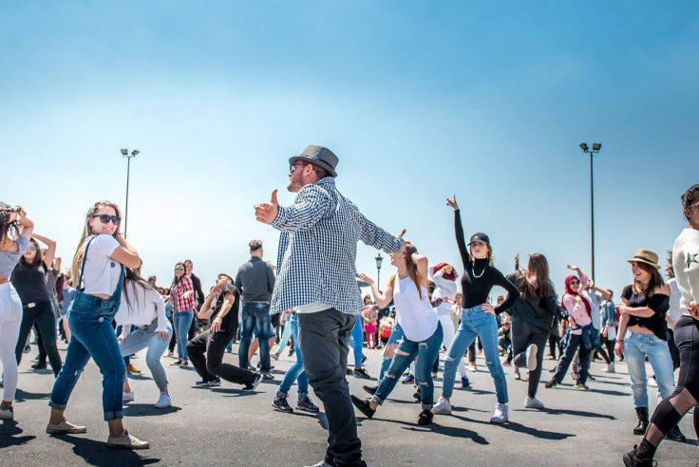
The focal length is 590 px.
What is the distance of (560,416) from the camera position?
7.45m

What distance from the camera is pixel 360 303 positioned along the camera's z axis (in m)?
4.00

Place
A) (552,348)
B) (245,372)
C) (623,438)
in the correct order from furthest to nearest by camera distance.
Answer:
1. (552,348)
2. (245,372)
3. (623,438)

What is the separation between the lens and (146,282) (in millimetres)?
6736

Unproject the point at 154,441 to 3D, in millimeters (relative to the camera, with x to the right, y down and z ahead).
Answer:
(-1699, 1817, 4956)

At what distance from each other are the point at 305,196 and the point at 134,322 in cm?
378

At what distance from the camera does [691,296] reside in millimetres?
4370

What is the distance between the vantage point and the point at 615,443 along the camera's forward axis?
5.77 metres

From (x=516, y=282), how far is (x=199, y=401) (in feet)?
16.4

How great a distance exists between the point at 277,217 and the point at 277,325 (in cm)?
1442

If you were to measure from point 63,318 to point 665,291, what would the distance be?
520 inches

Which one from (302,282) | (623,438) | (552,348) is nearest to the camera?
(302,282)

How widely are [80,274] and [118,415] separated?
121 cm

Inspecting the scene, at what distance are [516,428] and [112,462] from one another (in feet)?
13.8

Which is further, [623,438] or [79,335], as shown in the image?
[623,438]

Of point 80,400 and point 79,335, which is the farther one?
point 80,400

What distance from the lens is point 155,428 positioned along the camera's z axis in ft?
18.3

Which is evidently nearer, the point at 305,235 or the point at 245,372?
the point at 305,235

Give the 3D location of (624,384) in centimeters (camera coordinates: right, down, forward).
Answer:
(545, 303, 1208)

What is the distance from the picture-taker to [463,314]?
7104mm

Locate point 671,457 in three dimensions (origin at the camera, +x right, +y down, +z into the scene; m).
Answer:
(2.74, 1.92, 5.18)

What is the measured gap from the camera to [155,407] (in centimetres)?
686

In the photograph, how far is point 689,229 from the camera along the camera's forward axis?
15.3ft
